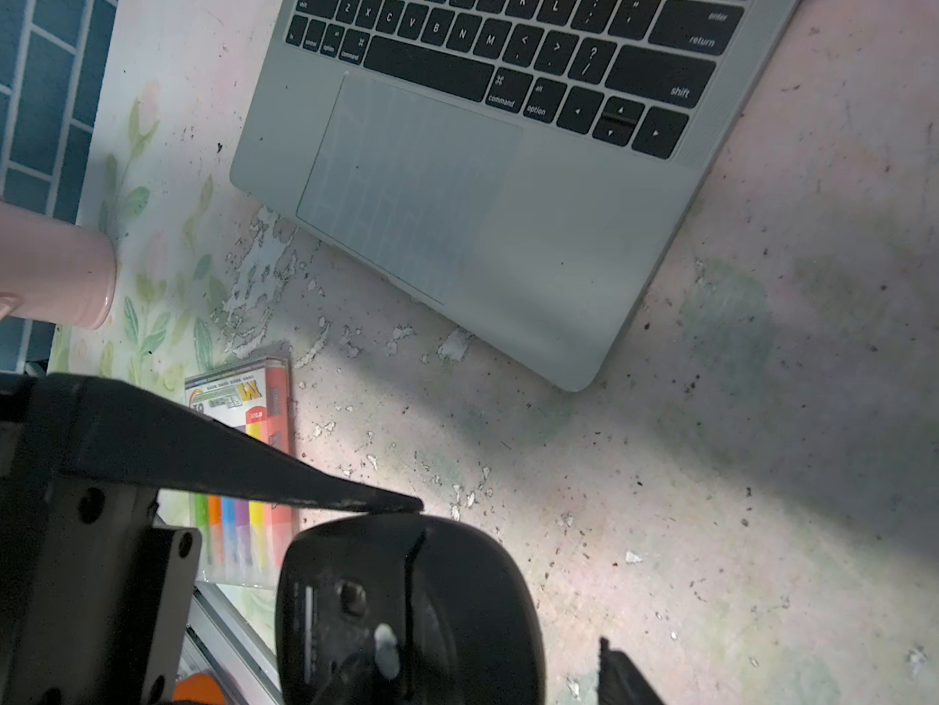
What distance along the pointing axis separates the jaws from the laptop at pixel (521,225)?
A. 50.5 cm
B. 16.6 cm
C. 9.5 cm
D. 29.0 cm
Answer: B
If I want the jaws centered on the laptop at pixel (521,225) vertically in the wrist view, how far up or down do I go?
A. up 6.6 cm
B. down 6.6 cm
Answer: A
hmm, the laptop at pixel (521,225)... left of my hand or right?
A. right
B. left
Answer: A
